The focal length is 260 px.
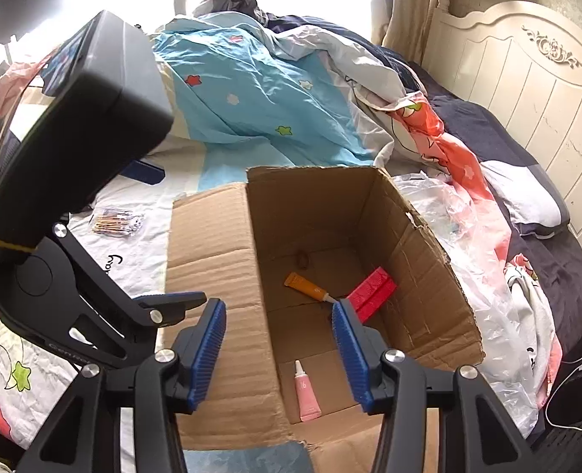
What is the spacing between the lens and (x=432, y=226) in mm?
383

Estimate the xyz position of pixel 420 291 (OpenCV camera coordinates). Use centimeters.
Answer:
(13.9, 5.8, 25.1)

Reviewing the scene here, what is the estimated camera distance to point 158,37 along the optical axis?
17.87 inches

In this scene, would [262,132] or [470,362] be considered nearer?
[470,362]

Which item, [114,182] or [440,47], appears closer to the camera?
[114,182]

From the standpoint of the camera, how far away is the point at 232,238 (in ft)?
0.704

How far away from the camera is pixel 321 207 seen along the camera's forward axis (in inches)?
12.77

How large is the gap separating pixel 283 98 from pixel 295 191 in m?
0.298

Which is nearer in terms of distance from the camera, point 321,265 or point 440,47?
point 321,265

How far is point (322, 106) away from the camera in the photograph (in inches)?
20.42

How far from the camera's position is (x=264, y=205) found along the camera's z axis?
0.978 feet

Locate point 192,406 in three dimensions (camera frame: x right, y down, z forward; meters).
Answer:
(-0.029, 0.050, 0.061)

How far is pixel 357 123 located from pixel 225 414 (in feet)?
1.810

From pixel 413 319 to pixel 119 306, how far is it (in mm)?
285

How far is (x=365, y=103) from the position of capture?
0.500m

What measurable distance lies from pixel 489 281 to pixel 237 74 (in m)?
0.571

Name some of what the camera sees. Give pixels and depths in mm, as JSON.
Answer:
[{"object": "pink tube", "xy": [306, 393], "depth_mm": 264}]

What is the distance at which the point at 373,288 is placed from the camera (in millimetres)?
282
